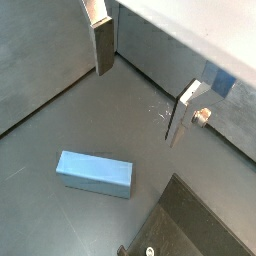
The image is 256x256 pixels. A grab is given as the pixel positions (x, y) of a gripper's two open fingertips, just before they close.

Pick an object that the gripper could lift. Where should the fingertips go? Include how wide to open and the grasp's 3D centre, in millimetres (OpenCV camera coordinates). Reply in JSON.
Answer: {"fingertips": [[93, 213], [101, 152]], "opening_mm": 72, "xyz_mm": [-40, 57, 233]}

